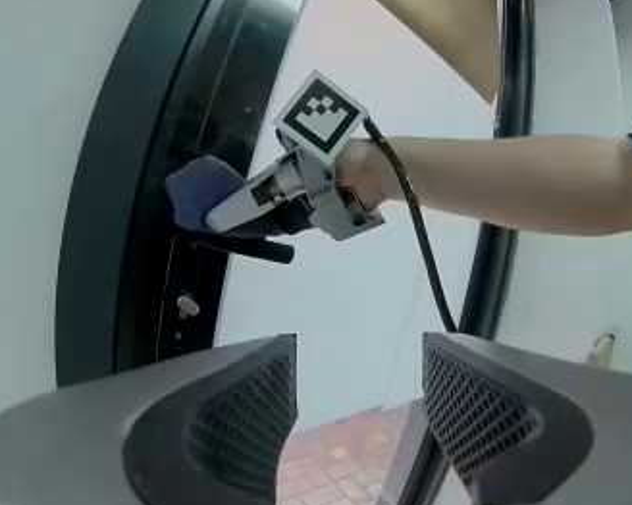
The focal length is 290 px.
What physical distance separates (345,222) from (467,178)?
13.0cm

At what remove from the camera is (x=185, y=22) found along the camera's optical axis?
0.235 metres

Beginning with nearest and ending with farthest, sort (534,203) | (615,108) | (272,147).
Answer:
(534,203) < (272,147) < (615,108)

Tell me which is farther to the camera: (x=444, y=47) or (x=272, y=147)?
(x=444, y=47)

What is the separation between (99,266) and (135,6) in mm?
271

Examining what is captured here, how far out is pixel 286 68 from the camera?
362 mm

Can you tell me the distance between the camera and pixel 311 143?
0.794ft

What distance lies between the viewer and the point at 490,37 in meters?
0.566

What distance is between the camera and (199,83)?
27.5cm

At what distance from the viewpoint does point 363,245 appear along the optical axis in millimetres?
513

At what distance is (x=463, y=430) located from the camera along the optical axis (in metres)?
0.075

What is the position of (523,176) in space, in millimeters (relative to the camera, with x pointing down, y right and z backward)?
(-68, 196, -228)

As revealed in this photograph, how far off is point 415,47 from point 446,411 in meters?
0.612

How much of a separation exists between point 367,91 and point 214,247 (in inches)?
13.83

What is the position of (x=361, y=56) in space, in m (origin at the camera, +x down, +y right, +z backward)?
(-0.326, 0.070, -0.414)

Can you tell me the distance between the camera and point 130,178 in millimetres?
261

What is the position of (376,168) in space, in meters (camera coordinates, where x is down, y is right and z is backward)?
(-0.082, 0.059, -0.273)

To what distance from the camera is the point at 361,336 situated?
56.0 cm

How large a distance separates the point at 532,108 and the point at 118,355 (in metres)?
1.109

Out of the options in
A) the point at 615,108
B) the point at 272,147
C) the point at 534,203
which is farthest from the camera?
the point at 615,108

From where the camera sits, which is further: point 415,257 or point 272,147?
point 415,257

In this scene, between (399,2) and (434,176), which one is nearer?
(434,176)

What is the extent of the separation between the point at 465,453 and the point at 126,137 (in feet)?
1.084
